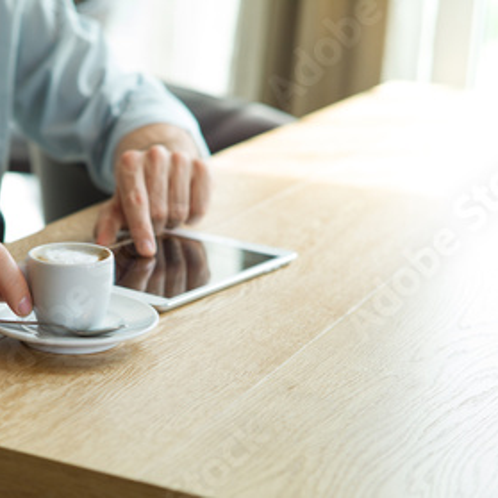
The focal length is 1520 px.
1. Grasp planning: width of the white espresso cup? Give it in centimeters. No need to be exact.
8
2. Quick one: depth of the tablet? Give it in centimeters. No need to be exact.
144
3. Report the depth value at the white saucer. Give it in centimeters. No need to be exact.
121
4. The white saucer located at (74, 343) from the tablet located at (190, 266), distance? Give it in centimeters. No need to be exact.
26
